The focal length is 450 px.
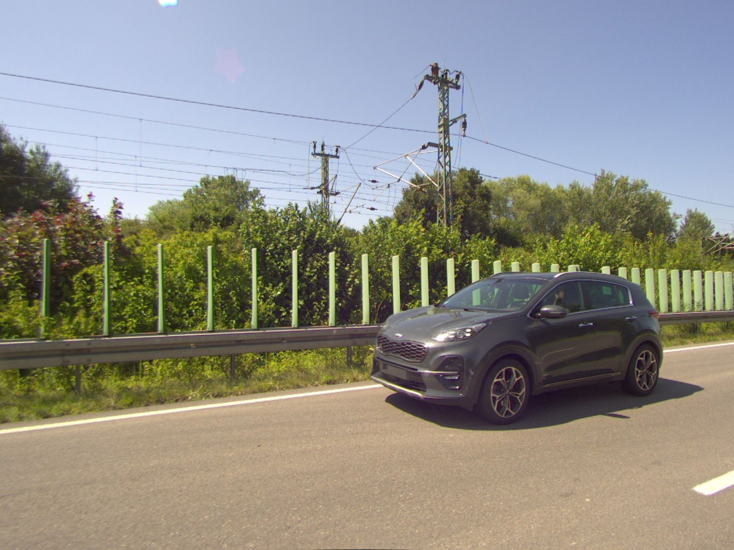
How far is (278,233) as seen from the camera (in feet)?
35.7

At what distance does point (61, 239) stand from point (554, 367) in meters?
9.05

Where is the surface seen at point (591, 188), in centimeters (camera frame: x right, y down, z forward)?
(3523, -1305, 7115)

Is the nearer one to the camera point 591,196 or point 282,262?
point 282,262

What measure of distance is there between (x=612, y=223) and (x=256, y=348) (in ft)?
232

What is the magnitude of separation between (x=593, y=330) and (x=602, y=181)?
242ft

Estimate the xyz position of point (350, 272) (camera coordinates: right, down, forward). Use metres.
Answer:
(-0.41, -0.05, 11.05)

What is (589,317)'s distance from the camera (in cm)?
582

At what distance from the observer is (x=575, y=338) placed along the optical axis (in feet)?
17.8

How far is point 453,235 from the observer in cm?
1368

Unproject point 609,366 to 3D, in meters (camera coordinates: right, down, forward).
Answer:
(3.18, 1.16, 5.93)

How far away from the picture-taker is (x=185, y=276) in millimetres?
9345

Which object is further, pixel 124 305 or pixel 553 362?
pixel 124 305

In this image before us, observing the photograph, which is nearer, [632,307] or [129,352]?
[129,352]

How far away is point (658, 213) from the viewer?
72040mm

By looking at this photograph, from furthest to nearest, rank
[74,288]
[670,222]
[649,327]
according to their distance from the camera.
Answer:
[670,222], [74,288], [649,327]

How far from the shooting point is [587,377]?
565 cm

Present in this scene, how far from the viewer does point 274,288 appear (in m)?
10.2

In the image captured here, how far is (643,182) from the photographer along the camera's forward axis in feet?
234

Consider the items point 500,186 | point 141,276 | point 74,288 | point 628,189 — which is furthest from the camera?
point 628,189

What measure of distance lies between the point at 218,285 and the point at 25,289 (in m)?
3.34

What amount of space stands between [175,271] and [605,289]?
787 centimetres

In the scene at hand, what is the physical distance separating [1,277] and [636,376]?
10.6 m
